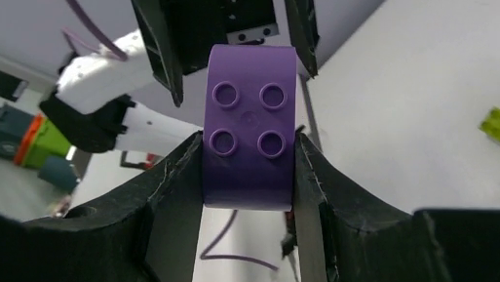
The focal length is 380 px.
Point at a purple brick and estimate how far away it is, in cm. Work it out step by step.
Pixel: (251, 79)
Edge pixels: (247, 208), (252, 46)
Size in pixels = √((252 − 247)² + (208 − 46)²) = 162 px
True size ≈ 5.7 cm
Distance = focal length × true size ÷ size in pixels = 380 × 5.7 ÷ 162 = 13.4 cm
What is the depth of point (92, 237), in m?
0.05
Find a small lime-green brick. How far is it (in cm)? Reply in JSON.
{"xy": [499, 125], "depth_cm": 42.4}
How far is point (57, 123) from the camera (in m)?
0.52
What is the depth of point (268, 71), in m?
0.14
